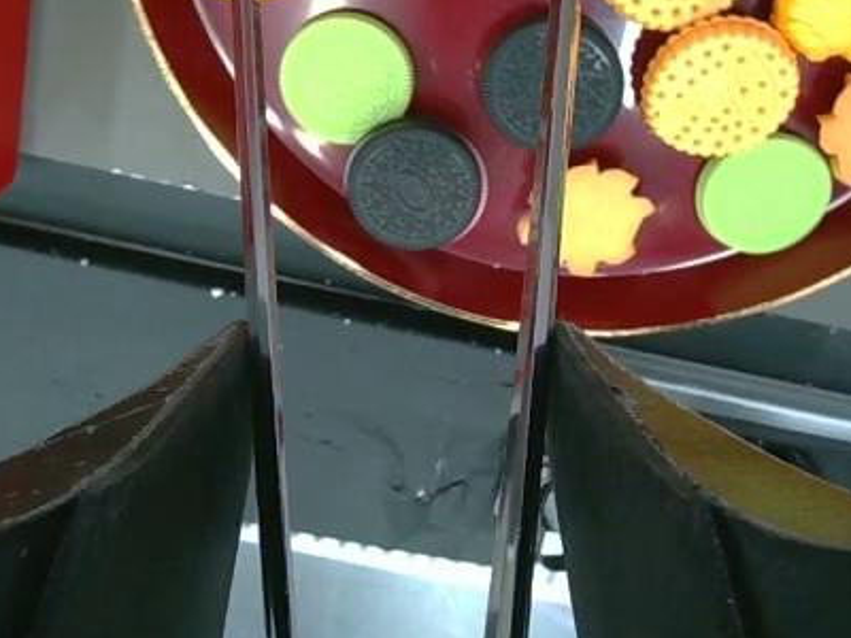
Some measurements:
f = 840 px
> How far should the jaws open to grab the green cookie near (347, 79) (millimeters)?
Approx. 44 millimeters.
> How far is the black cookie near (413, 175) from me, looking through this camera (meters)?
Approx. 0.276 meters.
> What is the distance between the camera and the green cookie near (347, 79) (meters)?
Approx. 0.275 meters.
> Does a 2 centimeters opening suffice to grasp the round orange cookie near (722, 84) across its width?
No.
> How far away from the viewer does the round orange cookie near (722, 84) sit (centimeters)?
Approx. 25.9 centimeters.
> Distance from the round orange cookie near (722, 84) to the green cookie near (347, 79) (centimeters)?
Approx. 11.9 centimeters.
